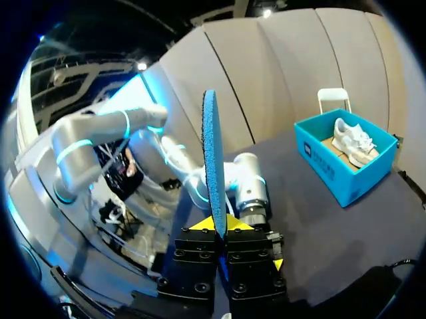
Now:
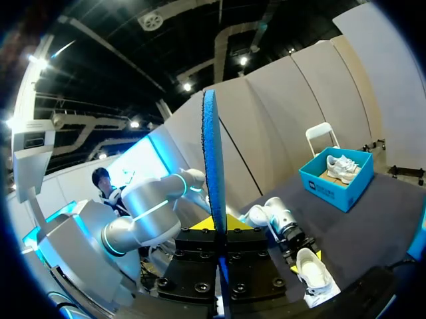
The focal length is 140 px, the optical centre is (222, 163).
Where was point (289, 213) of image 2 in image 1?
[260, 183]
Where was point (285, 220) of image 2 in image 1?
[249, 192]
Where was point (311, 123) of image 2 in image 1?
[325, 84]
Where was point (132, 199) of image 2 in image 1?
[56, 140]
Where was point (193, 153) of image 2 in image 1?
[187, 93]
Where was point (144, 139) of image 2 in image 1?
[136, 77]
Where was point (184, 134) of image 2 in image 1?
[179, 72]
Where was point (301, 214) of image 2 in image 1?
[282, 186]
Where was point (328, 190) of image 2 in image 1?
[328, 164]
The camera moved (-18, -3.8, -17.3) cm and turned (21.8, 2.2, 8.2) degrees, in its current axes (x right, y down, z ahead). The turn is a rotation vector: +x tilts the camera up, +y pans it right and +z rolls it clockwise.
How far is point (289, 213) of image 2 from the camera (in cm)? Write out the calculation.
Match in image 1: (260, 183)
Lens distortion: too large to triangulate
Depth by eye: about 53.0 cm
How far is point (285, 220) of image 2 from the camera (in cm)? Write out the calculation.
Match in image 1: (249, 192)
Lens distortion: too large to triangulate
Depth by eye: about 50.2 cm
